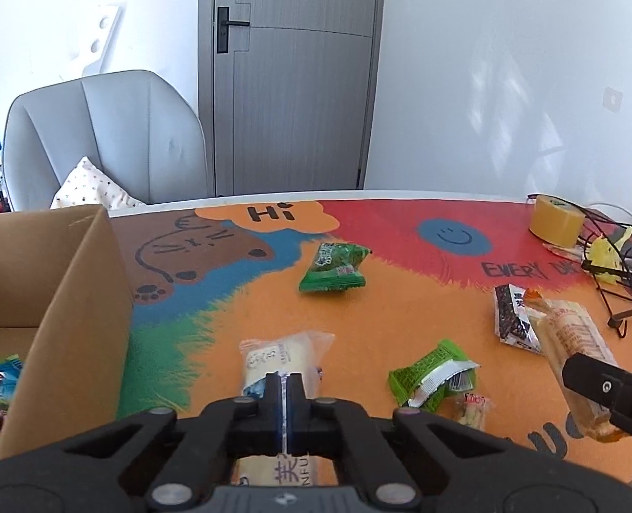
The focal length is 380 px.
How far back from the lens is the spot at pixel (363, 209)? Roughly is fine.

0.47 m

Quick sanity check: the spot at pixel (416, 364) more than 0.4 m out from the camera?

no

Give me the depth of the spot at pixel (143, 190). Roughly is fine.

0.81 m

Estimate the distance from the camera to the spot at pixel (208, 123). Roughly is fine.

1.68 m

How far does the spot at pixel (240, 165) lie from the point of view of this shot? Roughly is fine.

1.84 m

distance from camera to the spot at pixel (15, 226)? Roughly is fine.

0.19 m

